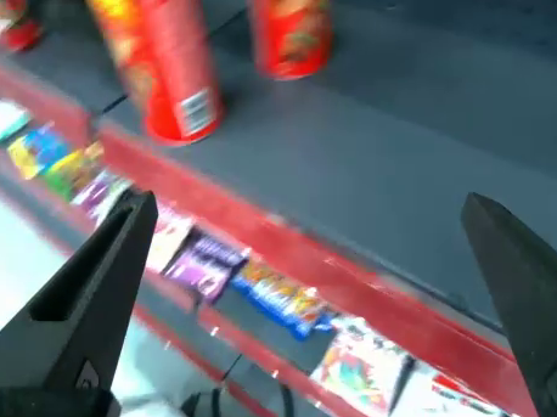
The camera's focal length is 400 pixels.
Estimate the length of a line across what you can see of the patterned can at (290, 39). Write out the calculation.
Real span ≈ 7.2 cm
Endpoints: (253, 39), (331, 39)
Span in the image = 331 - 253 = 78 px
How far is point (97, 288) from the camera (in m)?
0.085
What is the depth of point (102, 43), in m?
0.447
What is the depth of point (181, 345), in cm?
106.4
